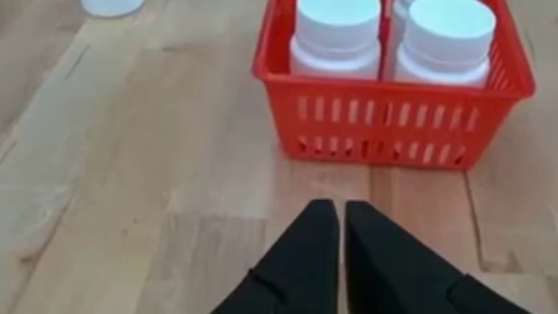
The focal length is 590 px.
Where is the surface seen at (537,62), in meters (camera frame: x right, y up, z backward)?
(0.151, 0.055, -0.339)

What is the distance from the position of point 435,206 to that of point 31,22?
274mm

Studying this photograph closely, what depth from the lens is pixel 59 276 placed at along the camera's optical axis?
0.235 m

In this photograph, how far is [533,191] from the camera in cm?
26.6

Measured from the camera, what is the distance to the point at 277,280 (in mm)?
74

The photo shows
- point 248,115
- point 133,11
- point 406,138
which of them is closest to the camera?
point 406,138

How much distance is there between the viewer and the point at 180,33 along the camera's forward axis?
36.3 cm

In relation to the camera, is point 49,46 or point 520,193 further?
point 49,46

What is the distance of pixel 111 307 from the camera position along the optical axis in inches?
8.84

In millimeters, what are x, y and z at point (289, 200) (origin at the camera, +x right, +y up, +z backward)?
(5, -19, -264)

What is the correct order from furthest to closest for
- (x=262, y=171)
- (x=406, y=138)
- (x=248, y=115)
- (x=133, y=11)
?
(x=133, y=11), (x=248, y=115), (x=262, y=171), (x=406, y=138)

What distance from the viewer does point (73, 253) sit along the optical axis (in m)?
0.243

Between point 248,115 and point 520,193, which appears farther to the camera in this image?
point 248,115

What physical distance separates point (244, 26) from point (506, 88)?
18.5 cm

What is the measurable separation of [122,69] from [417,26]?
0.580ft

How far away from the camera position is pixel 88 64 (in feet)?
1.111

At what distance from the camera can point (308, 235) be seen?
0.088 metres

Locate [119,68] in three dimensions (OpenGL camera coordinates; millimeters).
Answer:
(-91, 51, -337)

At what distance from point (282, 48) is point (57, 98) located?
0.131 meters

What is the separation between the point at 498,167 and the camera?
0.907 feet

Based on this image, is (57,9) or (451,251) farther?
(57,9)

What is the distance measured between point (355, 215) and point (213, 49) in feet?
0.875
